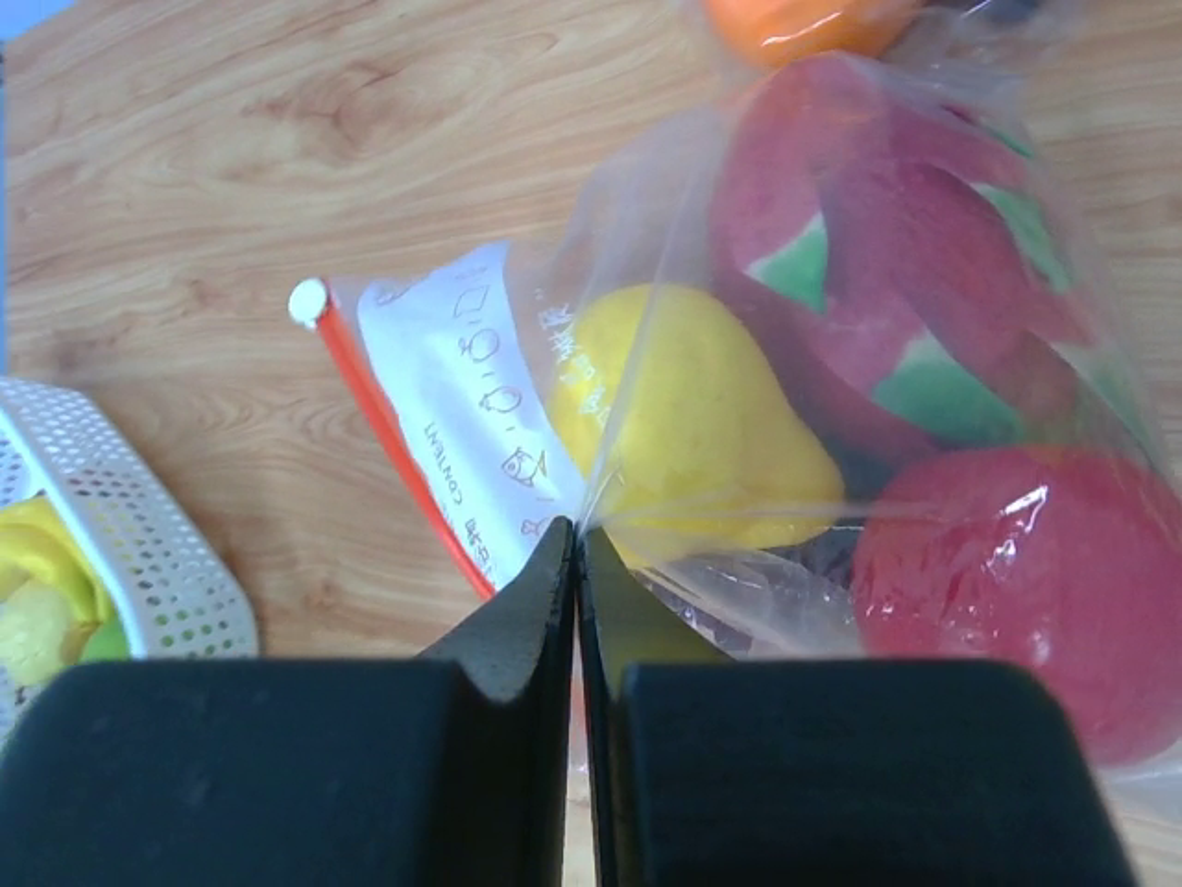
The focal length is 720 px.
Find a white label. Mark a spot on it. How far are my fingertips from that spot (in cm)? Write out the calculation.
Where the fingertips would meet: pixel (577, 538), depth ≈ 14.9 cm
White label: pixel (499, 470), depth ≈ 18.0 cm
Forward = object depth - fingertip depth = 18.0 - 14.9 = 3.1 cm
Right of the fingertips ≈ -2.0 cm
Down from the fingertips ≈ -1.3 cm
Distance = √(forward² + right² + down²) = √(3.1² + (-2.0)² + (-1.3)²) = 3.9 cm
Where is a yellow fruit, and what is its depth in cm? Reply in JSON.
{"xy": [34, 512], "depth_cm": 46.0}
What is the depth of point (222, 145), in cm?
45.9
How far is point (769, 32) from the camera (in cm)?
23.4
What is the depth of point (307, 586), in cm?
42.0
